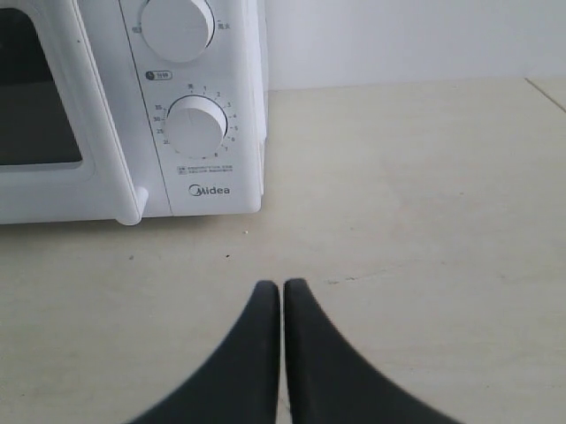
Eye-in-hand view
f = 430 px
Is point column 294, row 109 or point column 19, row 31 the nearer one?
It looks like point column 19, row 31 is nearer.
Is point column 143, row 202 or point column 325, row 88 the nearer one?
It looks like point column 143, row 202 is nearer.
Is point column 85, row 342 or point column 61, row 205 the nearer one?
It looks like point column 85, row 342 is nearer.
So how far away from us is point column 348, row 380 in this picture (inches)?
Approximately 2.8 inches.
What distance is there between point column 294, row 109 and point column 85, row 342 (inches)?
16.0 inches or so.
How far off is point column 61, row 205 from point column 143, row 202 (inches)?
Looks like 3.2 inches.
